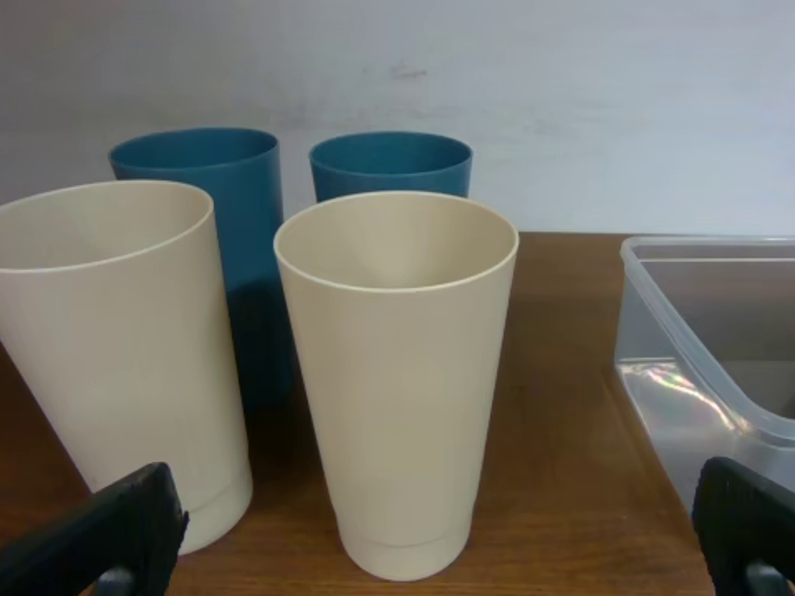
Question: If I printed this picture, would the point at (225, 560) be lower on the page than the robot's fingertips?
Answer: yes

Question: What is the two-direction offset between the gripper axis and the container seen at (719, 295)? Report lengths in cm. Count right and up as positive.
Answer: 19.9, -9.6

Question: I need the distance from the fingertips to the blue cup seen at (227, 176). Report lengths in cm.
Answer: 23.2

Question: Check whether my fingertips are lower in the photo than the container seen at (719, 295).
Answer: yes

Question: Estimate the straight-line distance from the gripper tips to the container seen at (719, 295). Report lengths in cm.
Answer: 35.6

